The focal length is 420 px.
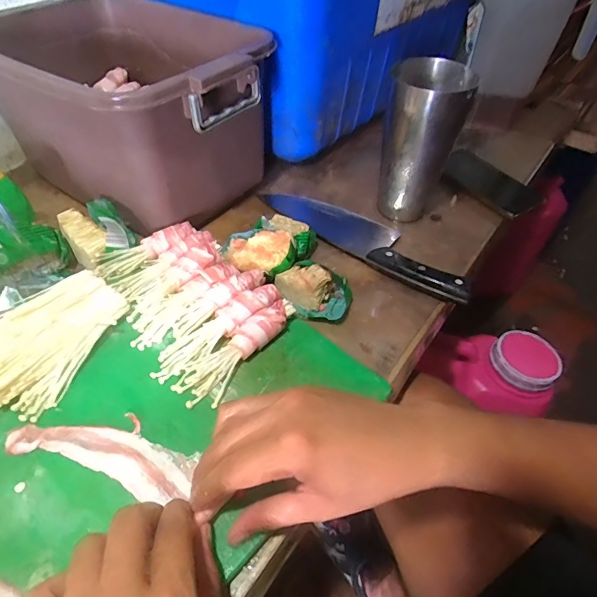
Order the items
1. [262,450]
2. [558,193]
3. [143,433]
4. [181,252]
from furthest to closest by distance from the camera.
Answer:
[558,193] > [181,252] > [143,433] > [262,450]

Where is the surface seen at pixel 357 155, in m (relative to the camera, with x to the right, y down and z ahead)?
(0.095, -0.232, 0.673)

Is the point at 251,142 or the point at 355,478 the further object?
the point at 251,142

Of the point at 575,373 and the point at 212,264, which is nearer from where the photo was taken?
the point at 212,264

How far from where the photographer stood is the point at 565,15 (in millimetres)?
617

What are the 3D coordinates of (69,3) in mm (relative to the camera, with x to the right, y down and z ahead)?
(-308, -396, 561)

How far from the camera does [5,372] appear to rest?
336 millimetres

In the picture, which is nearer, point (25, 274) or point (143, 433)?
point (143, 433)

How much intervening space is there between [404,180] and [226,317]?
0.274 m

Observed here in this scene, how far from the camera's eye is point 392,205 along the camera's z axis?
534 millimetres

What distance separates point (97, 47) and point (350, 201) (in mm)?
436

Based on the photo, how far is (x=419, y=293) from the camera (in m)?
0.458

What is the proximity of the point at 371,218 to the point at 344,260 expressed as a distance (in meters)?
0.090

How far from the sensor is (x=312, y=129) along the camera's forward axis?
22.66 inches

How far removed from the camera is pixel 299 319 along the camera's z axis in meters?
0.426

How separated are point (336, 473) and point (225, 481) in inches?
2.58

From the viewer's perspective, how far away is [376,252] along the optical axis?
475 millimetres

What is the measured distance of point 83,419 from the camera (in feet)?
1.108

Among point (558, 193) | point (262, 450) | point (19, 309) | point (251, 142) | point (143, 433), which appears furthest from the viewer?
point (558, 193)

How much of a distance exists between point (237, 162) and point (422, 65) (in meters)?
0.237

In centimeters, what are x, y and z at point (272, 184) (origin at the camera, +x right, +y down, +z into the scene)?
(-3.8, -16.5, 60.6)

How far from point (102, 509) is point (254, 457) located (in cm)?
13.7

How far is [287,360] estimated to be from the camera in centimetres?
38.2
